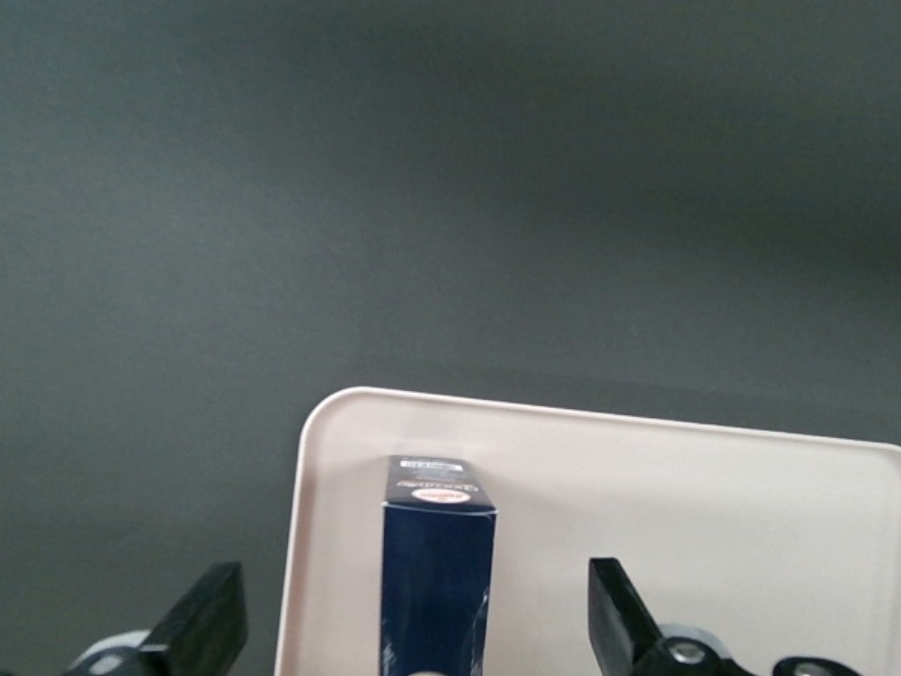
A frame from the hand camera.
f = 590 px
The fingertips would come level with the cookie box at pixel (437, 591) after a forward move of 52 mm.
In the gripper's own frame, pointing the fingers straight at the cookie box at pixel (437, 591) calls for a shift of 6 mm to the right and 40 mm down.
